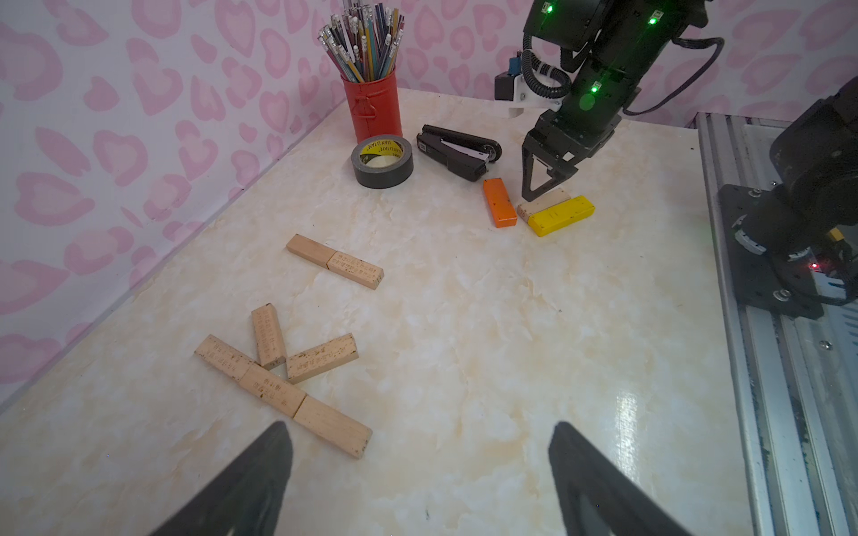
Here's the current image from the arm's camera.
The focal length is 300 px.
Input: I'm about to grab the black stapler seen at [463, 151]. How wide is it in inches? Answer in JSON.
Output: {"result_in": 2.7}
Input: how far is it the pale wood block seen at [338, 429] to the yellow block seen at [576, 209]
Measure in inches. Answer in JSON.
Output: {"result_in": 15.5}
